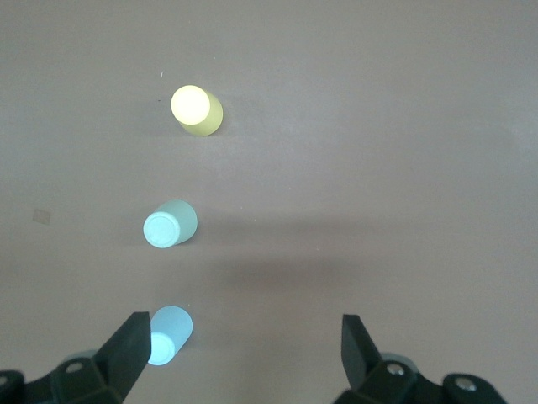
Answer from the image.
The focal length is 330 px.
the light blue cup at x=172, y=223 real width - 6.4 centimeters
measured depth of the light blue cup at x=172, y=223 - 48.9 centimeters
